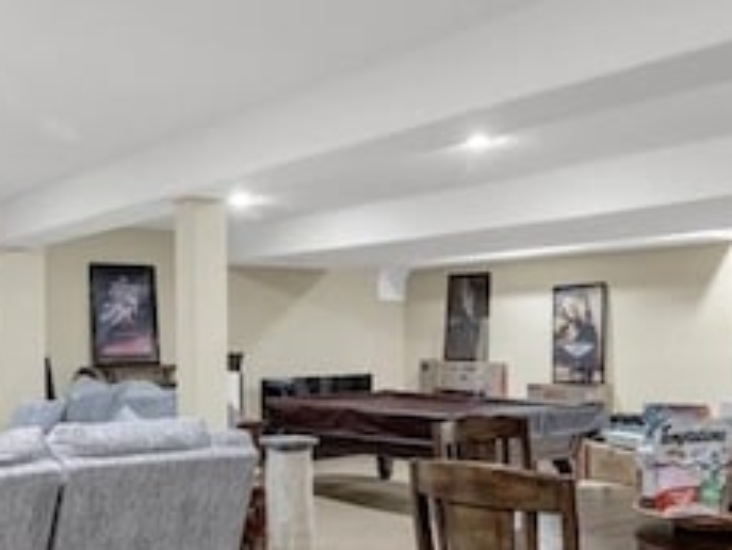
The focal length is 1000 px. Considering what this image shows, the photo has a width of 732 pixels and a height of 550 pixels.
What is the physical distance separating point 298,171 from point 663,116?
1.78 metres

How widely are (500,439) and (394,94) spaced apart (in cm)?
154

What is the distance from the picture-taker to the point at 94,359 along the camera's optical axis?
908 centimetres

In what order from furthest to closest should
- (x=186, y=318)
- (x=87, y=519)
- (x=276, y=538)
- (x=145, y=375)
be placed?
(x=145, y=375) > (x=186, y=318) > (x=276, y=538) > (x=87, y=519)

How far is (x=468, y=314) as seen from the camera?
10.8 metres

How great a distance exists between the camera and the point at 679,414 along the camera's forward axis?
110 inches

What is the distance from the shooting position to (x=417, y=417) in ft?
22.5

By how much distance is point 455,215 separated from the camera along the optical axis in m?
7.28

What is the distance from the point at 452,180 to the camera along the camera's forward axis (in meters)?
6.92

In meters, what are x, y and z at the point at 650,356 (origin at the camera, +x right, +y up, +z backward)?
(2.62, -0.76, -9.08)

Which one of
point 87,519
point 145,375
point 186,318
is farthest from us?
point 145,375

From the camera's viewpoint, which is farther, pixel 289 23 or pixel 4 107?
pixel 4 107

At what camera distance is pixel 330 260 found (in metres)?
9.88

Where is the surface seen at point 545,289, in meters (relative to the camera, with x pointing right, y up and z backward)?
(1.82, -0.16, -10.07)

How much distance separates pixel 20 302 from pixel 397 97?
5.38 metres

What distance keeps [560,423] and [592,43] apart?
12.1 ft

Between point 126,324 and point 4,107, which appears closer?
point 4,107

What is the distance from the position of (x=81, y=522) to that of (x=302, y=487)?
103 centimetres

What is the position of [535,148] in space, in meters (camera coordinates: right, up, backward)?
(0.96, 0.70, -5.70)

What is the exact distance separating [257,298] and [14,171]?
446 cm

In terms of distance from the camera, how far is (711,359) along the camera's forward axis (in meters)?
8.56

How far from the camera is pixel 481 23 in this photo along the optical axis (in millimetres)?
3543

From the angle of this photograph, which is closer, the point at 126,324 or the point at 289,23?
the point at 289,23
